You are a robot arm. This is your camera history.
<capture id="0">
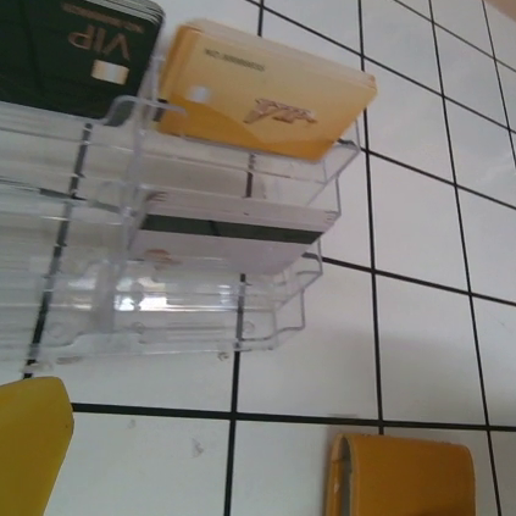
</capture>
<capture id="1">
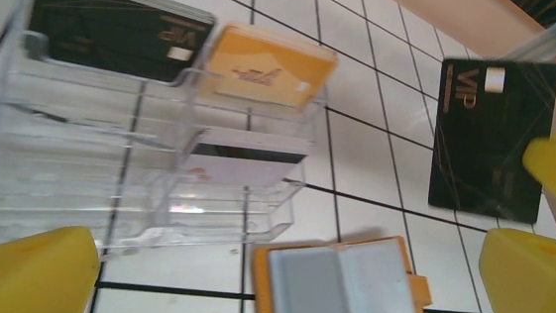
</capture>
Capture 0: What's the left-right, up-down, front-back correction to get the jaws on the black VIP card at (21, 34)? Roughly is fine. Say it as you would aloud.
Left: ninety-four millimetres, up: fifty-nine millimetres, forward: ninety-nine millimetres.

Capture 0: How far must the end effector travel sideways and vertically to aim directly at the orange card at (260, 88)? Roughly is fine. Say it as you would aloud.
Left: nineteen millimetres, up: thirty-five millimetres.

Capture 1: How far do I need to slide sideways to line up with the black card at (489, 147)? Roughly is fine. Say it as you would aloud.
Right: one hundred four millimetres.

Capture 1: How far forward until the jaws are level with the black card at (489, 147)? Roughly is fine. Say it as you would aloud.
One hundred two millimetres.

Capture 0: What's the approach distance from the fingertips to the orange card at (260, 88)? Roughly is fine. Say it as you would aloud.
One hundred thirty-five millimetres.

